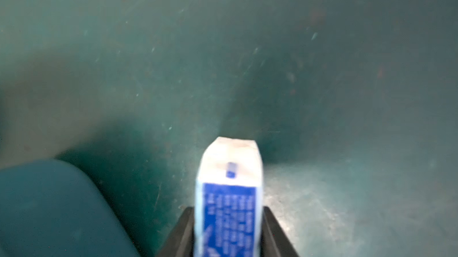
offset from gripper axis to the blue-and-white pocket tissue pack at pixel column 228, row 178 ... Right: 0.004 m and up: 0.033 m
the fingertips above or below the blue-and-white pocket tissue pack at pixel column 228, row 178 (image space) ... Below
